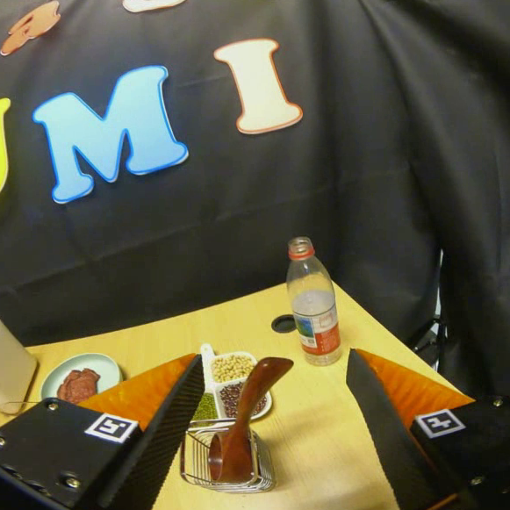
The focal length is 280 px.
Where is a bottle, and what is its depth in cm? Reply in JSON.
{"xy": [308, 278], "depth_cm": 32.0}
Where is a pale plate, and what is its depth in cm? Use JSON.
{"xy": [97, 362], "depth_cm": 42.2}
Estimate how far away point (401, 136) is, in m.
0.625
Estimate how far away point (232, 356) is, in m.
0.404
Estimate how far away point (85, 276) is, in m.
0.581
